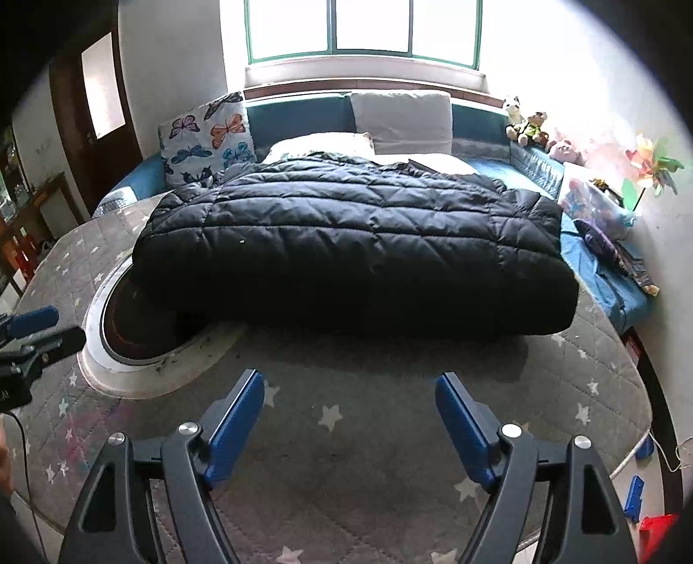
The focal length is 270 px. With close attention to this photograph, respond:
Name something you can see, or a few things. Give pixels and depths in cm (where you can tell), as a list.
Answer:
- blue sofa seat (604, 276)
- black puffer jacket (347, 245): 18.3 cm

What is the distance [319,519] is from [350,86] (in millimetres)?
1884

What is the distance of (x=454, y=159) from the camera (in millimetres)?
538

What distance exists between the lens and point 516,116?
4.177ft

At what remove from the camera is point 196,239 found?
194mm

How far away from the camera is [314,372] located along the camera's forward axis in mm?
208

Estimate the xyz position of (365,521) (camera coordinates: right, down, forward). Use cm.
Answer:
(1.2, 15.0, 12.1)

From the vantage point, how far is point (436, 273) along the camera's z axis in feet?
0.580

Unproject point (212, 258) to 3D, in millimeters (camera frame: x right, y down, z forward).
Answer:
(-102, -19, 191)

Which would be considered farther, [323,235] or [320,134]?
[320,134]

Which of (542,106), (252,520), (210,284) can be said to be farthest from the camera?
(542,106)

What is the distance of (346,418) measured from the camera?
0.583ft

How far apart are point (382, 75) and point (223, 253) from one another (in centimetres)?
203.8

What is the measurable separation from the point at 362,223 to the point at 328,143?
1.179 meters

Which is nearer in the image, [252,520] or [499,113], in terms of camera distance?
[252,520]

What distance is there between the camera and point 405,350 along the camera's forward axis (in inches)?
8.80

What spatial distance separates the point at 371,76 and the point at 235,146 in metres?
1.104

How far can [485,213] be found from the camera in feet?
0.665
